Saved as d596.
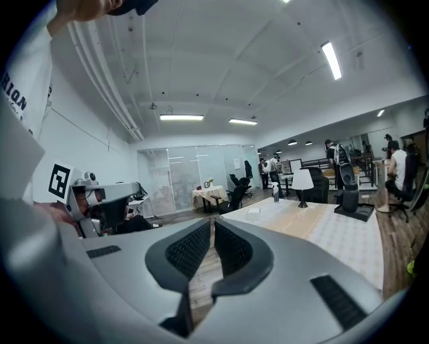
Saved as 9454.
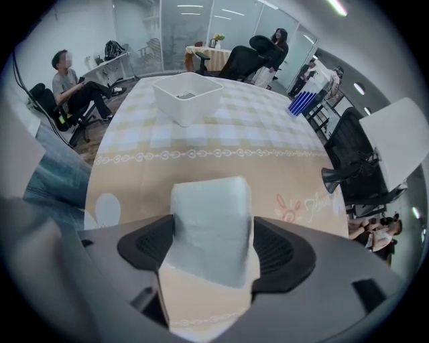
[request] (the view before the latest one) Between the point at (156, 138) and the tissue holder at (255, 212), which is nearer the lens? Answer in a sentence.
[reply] Comparing the tissue holder at (255, 212) and the point at (156, 138), the smaller distance from the camera belongs to the tissue holder at (255, 212).
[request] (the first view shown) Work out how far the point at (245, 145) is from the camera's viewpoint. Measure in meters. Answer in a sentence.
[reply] From where the picture was taken, the point at (245, 145) is about 4.97 meters away.
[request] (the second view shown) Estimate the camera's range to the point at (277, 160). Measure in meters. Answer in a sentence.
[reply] Looking through the camera, the point at (277, 160) is about 0.23 meters away.
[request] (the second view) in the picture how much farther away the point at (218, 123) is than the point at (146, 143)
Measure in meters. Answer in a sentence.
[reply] The point at (218, 123) is more remote from the camera than the point at (146, 143) by 0.06 meters.
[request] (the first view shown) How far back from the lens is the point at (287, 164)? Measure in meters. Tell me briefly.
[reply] The depth of the point at (287, 164) is 3.10 meters.
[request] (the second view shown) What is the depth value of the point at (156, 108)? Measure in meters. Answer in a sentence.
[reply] The distance between the lens and the point at (156, 108) is 0.23 meters.
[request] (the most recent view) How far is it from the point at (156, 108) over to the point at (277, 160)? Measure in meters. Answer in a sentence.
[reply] The actual distance between the point at (156, 108) and the point at (277, 160) is close to 0.35 meters.
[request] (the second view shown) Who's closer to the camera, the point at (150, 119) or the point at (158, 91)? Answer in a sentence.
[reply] Of the point at (150, 119) and the point at (158, 91), the lower depth value goes to the point at (158, 91).
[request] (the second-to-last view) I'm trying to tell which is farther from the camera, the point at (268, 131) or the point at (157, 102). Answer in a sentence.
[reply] Given the point at (268, 131) and the point at (157, 102), the farther one from the lens is the point at (268, 131).
